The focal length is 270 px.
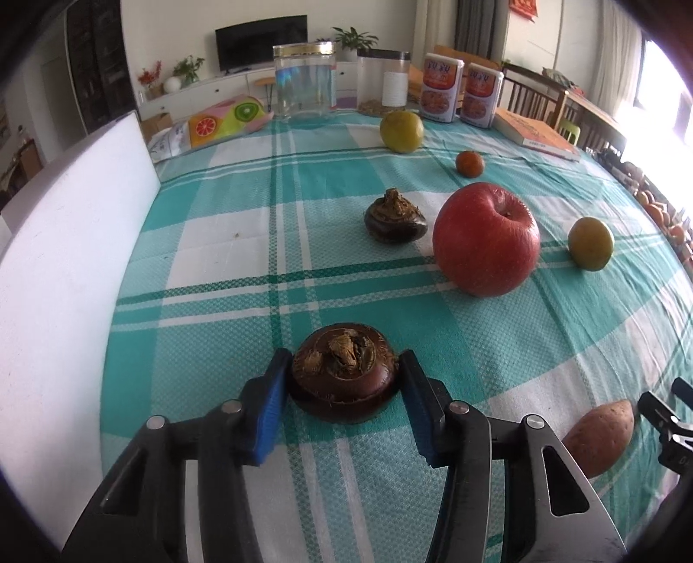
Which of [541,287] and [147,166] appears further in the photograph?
[147,166]

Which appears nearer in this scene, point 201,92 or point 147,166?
point 147,166

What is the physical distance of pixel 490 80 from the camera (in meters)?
0.294

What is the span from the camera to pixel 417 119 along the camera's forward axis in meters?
0.243

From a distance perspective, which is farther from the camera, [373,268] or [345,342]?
[373,268]

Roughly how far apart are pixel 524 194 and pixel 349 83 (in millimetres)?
2549

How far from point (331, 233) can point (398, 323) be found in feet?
0.267

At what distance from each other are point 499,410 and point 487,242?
87 millimetres

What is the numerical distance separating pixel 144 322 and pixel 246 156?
21.9 cm

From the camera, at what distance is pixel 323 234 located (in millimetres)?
185

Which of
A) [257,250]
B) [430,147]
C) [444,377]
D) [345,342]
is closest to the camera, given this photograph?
[345,342]

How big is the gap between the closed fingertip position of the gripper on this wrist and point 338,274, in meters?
0.053

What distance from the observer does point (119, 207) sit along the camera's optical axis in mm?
157

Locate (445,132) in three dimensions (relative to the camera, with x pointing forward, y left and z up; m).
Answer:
(0.332, -0.154, 0.231)

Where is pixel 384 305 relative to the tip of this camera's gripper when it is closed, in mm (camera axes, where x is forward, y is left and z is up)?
(19, -24, 24)

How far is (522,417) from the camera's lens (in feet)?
0.347

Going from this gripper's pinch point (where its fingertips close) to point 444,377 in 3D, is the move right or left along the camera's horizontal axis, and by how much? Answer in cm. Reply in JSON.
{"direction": "right", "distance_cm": 5.2}

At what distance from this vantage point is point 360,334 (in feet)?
0.351

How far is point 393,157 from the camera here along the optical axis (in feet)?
0.857

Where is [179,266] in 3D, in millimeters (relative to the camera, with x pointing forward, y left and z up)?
(167, 117, 15)

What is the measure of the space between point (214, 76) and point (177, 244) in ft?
9.148

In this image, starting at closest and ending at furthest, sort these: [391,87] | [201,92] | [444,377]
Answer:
1. [444,377]
2. [391,87]
3. [201,92]

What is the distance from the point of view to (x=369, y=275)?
163 mm

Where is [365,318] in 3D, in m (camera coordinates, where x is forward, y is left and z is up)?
(0.145, -0.012, -0.017)

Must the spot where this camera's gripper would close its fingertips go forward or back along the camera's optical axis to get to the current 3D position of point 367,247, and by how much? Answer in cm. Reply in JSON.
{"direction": "forward", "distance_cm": 4.7}

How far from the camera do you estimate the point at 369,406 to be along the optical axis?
0.303 ft
